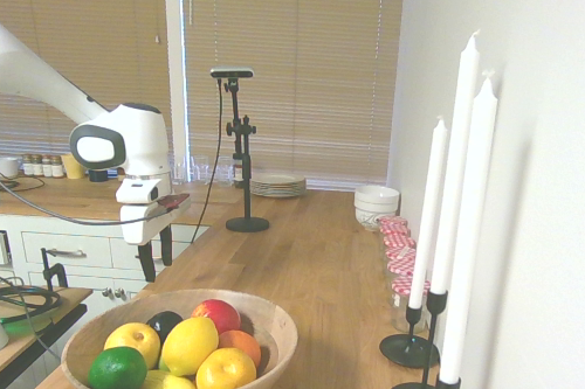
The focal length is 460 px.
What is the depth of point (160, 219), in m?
0.946
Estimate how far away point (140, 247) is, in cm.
90.8
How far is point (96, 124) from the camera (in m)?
0.852
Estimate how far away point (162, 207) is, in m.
0.956
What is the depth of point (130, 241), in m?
0.862
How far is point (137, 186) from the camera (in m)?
0.869
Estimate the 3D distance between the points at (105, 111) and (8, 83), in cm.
17.2
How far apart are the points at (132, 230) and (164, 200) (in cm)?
10.3
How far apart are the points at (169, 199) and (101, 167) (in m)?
0.158
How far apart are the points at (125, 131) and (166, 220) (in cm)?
20.5
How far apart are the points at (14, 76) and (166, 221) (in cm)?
37.3
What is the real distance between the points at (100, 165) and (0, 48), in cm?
25.0
